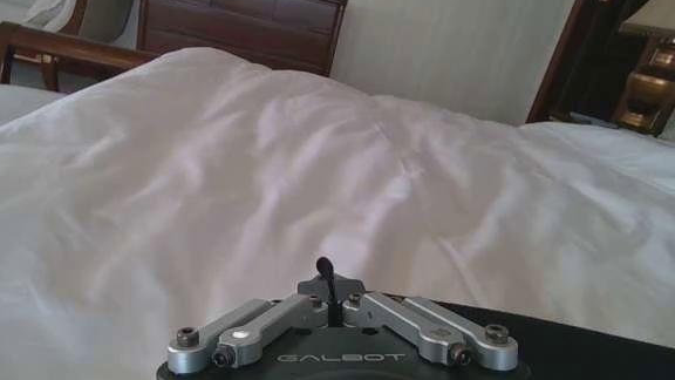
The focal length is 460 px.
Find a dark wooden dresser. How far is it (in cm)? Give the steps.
Position in the image: (243, 12)
Edges: (141, 1), (339, 35)
Size in pixels = sqrt((339 - 141)^2 + (35 - 1)^2) = 201 px
True size ≈ 113.5 cm
Distance = focal length * true size / size in pixels = 460 * 113.5 / 201 = 259.8 cm
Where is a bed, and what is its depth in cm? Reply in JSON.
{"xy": [277, 177], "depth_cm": 54.1}
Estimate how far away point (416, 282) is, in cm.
38.4
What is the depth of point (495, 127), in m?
1.27
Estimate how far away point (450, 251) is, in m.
0.45
